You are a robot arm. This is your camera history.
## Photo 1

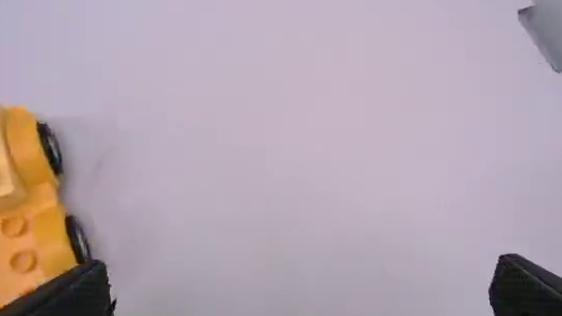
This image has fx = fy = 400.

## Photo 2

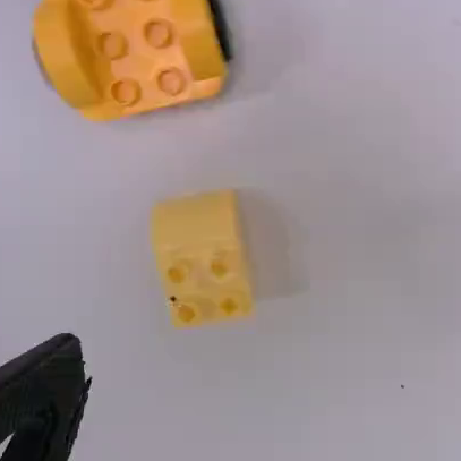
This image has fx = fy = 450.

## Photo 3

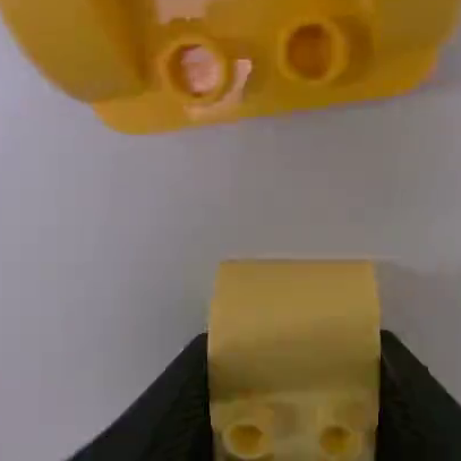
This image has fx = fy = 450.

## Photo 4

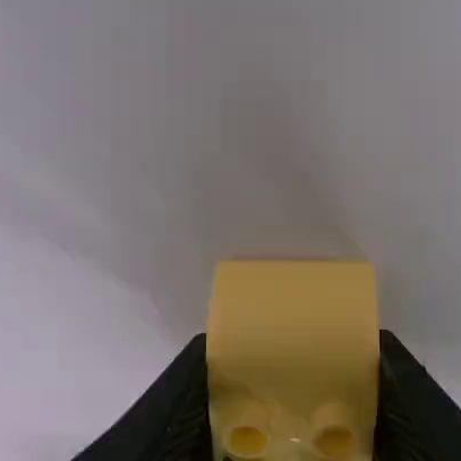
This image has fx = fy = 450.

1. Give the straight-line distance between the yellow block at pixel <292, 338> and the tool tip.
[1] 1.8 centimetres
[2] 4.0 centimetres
1
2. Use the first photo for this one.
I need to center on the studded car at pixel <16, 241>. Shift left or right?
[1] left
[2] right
1
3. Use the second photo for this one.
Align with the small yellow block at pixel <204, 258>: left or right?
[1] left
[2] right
1
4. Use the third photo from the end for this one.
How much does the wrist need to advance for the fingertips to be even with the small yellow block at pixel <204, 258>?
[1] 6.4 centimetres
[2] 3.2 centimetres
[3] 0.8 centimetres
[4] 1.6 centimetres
1
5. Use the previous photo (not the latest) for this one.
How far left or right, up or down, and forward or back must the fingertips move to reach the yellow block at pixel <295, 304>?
Left by 0.0 centimetres / up by 1.9 centimetres / back by 0.5 centimetres.
